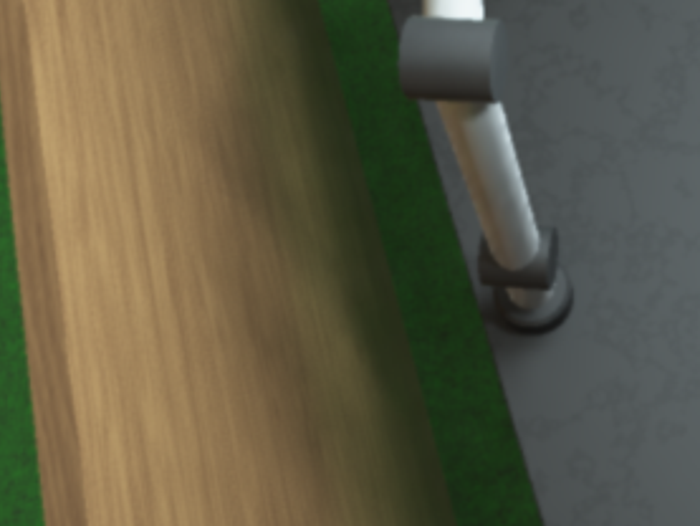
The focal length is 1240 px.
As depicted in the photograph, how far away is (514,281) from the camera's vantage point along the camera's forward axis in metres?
1.07

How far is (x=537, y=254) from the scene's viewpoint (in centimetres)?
105.6

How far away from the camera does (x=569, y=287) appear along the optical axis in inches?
45.42

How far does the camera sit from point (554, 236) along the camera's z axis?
108.1 centimetres
